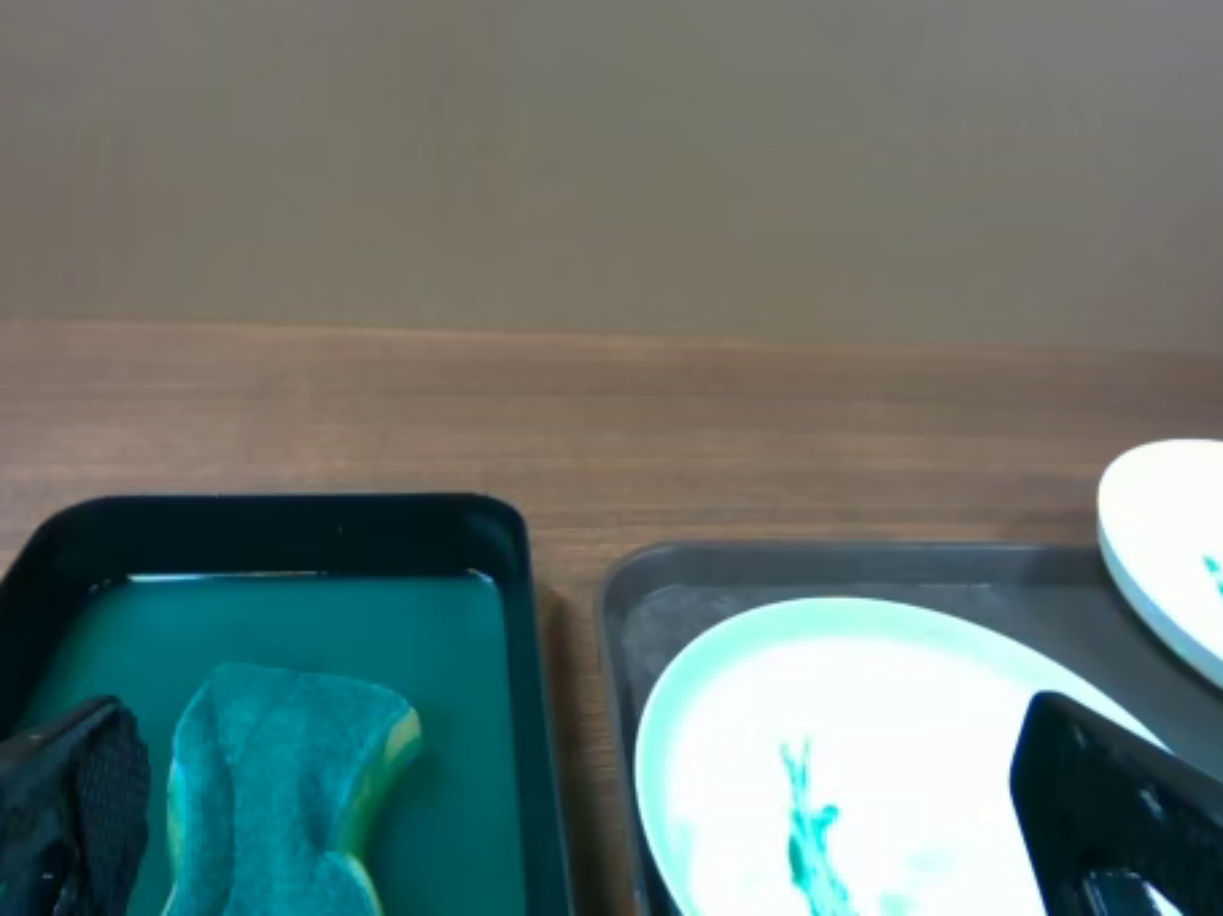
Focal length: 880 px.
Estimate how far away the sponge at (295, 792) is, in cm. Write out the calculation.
True span ~ 6.0 cm
Edges: (171, 789), (384, 795)
Span in the image = sqrt((384 - 171)**2 + (795 - 789)**2) = 213 px
Depth = focal length * true span / span in the image = 880 * 6.0 / 213 = 24.8 cm
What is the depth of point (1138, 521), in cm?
40.9
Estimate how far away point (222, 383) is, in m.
0.52
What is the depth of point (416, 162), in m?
0.56
